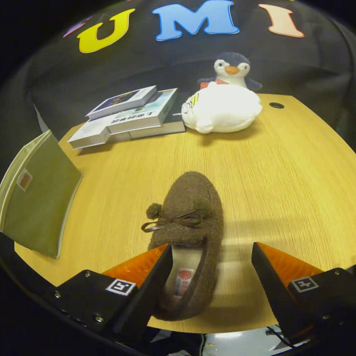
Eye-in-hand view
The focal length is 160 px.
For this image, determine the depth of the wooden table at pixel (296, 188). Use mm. 227 mm
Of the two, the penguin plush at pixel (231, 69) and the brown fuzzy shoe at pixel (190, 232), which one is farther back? the penguin plush
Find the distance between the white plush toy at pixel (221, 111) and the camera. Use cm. 31.6 cm
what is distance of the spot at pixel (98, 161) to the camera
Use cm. 43.2 cm
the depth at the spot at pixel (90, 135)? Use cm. 40.8 cm
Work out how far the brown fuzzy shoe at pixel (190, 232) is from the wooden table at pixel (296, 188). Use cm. 20.8 cm
